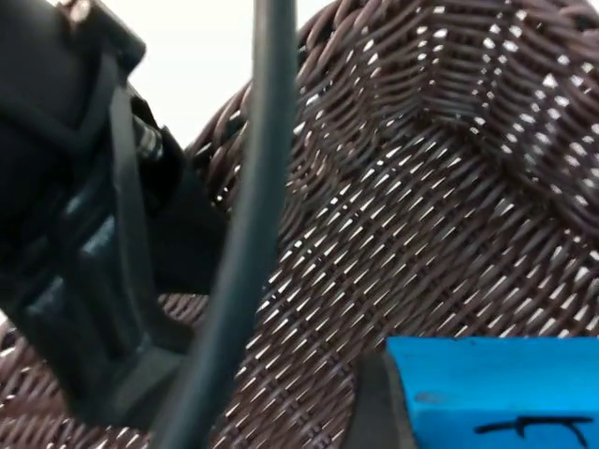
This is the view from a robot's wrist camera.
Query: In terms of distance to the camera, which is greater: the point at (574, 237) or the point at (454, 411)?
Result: It's the point at (574, 237).
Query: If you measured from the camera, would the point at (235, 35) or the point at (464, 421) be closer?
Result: Going with the point at (464, 421).
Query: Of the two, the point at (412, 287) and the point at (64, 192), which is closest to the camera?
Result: Going with the point at (64, 192).
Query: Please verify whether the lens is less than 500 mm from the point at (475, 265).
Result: Yes
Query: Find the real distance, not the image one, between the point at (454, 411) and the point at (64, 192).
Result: Just about 104 mm.
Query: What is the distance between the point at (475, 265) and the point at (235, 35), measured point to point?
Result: About 203 mm, straight-line.
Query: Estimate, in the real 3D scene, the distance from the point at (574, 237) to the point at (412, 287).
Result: Roughly 69 mm in a straight line.
